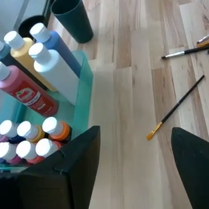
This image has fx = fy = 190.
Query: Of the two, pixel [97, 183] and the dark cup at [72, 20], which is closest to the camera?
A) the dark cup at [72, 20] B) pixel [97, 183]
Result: B
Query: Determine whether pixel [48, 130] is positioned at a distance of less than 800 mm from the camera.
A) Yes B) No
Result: A
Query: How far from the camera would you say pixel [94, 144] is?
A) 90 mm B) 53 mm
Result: A
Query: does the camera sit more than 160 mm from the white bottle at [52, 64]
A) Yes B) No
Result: A
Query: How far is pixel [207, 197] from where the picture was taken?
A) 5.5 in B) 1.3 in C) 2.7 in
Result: C
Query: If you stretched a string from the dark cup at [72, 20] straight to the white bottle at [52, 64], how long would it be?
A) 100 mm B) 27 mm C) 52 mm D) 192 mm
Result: D
